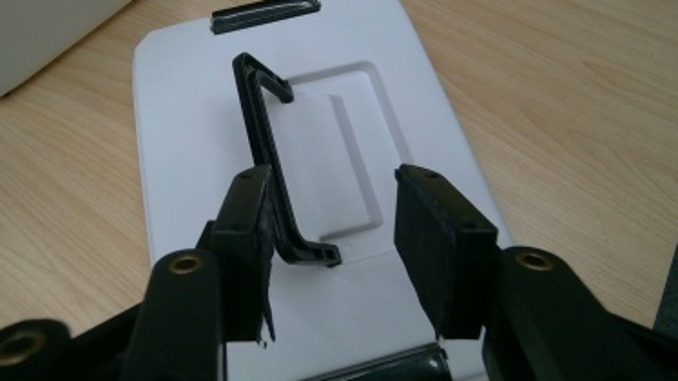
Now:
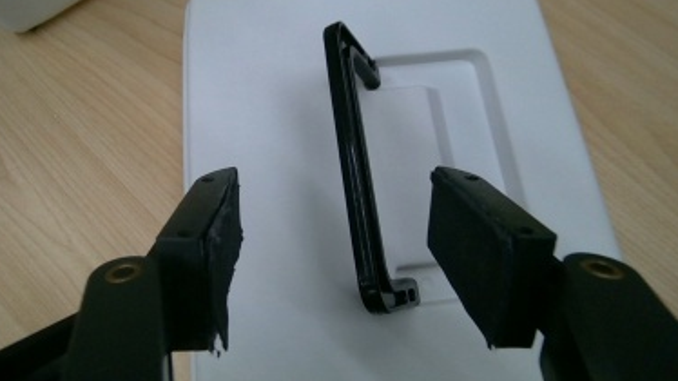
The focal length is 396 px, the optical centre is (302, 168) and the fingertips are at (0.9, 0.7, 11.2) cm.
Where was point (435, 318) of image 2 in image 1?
[354, 273]
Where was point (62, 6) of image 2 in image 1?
[30, 73]
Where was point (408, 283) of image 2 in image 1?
[327, 247]
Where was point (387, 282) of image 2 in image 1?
[300, 241]
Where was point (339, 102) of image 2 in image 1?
[248, 114]
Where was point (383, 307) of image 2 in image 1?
[296, 255]
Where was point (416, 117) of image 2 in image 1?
[324, 119]
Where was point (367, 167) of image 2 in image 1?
[276, 162]
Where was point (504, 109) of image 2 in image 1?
[393, 104]
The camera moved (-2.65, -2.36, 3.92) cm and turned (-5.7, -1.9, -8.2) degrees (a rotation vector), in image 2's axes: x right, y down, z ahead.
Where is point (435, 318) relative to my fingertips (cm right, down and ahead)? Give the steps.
In image 1: (354, 273)
Lens distortion: small
Without the rotation = (354, 273) rotated by (5.7, 1.9, 8.2) degrees = (354, 239)
Shift in x = 354 − 435 = -81 px
Pixels from centre = 354 − 302 = 52 px
Depth = (focal length × move right − pixels from centre × move ahead) / shift = (396 × (-2.65) − 52 × 3.92) / (-81) = (-1049.4 − 203.84) / (-81) = -1253.24 / (-81) = 15.5 cm
Right of the camera = (x − centre x) × depth / focal length = (435 − 302) × 15.5 / 396 = 5.2 cm
Down from the camera = (y − centre y) × depth / focal length = (318 − 168) × 15.5 / 396 = 5.9 cm
From the fingertips = (right, down, depth) − fingertips = (5.2, 5.9, 15.5) − (0.9, 0.7, 11.2) = (4.3, 5.2, 4.3) cm
Between the fingers? no
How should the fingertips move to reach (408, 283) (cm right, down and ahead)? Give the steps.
In image 1: (327, 247)
Lens distortion: small
Without the rotation = (327, 247) rotated by (5.7, 1.9, 8.2) degrees = (331, 211)
Shift in x = 331 − 408 = -77 px
Pixels from centre = 331 − 302 = 29 px
Depth = (focal length × move right − pixels from centre × move ahead) / shift = (396 × (-2.65) − 29 × 3.92) / (-77) = (-1049.4 − 113.68) / (-77) = -1163.08 / (-77) = 15.1 cm
Right of the camera = (x − centre x) × depth / focal length = (408 − 302) × 15.1 / 396 = 4.0 cm
Down from the camera = (y − centre y) × depth / focal length = (283 − 168) × 15.1 / 396 = 4.4 cm
From the fingertips = (right, down, depth) − fingertips = (4.0, 4.4, 15.1) − (0.9, 0.7, 11.2) = (3.1, 3.7, 3.9) cm
Between the fingers? no
